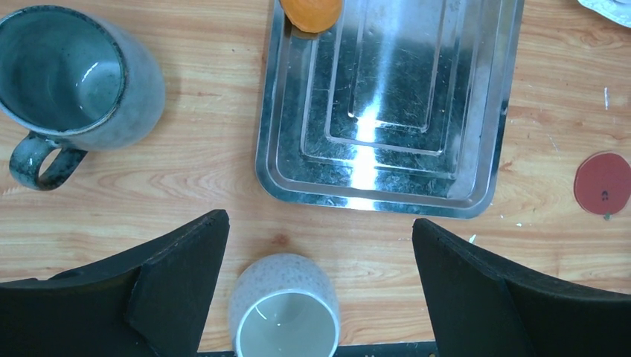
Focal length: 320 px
how much further does the gripper need to advance to be level with the shiny steel tray seen at (386, 93)
(in centimeters) Answer: ~20.1 cm
Please report the left/right offset of the mug seen at (283, 309) from the gripper. (in centimeters) Answer: left by 3.7 cm
Does reaching the red disc seen at (603, 174) mean moving the hand left or right? Answer: right
Along the approach axis, how far is the mug seen at (283, 309) ahead of the jaws? (in centimeters) Answer: ~2.6 cm
